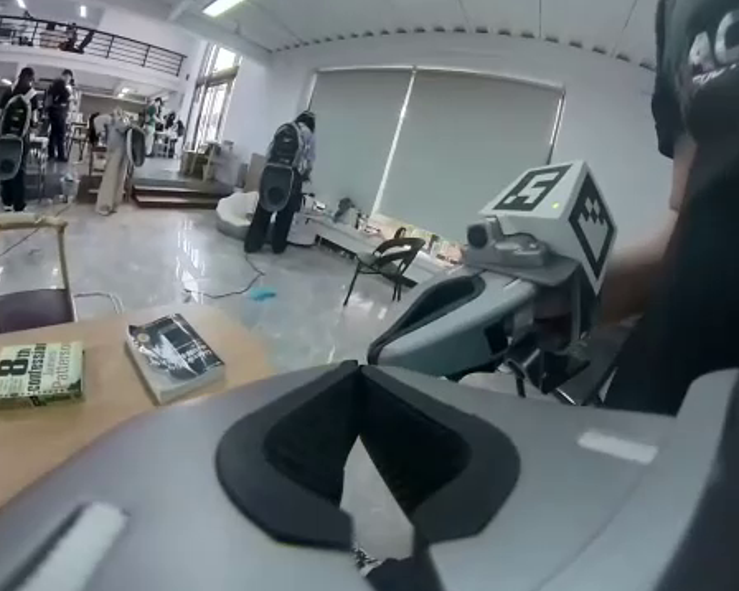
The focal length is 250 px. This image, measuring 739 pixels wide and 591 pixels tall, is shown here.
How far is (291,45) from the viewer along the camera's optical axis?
8.707ft

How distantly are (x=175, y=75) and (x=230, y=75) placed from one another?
3.280 m

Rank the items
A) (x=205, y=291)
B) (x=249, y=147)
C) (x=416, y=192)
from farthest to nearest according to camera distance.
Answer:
(x=249, y=147), (x=416, y=192), (x=205, y=291)

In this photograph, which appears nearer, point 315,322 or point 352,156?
point 315,322

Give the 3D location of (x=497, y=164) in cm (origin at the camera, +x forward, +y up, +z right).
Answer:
(229.5, 136.4, 142.2)

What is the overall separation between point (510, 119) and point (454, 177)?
2.981 feet

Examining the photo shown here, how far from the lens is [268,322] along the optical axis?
1618 mm

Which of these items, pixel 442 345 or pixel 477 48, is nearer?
pixel 442 345

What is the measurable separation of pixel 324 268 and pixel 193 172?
4.061 metres

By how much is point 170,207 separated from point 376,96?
3.392 meters

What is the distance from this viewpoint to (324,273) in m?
2.654

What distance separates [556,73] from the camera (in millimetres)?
1551

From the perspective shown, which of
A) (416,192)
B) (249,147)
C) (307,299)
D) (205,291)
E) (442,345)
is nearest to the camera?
(442,345)

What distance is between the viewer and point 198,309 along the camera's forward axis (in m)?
0.797

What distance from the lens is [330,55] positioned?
8.412ft

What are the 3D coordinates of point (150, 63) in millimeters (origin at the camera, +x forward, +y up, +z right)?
(3713, 6544, -6590)

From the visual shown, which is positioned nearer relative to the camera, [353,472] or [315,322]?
[353,472]

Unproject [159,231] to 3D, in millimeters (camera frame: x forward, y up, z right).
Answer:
(2138, 597, -2305)

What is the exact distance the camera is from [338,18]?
1.855m

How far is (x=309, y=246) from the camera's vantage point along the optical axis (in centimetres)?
324.1

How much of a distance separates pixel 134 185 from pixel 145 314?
3707mm

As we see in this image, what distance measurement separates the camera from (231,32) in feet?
7.187

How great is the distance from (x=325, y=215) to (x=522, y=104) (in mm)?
2892
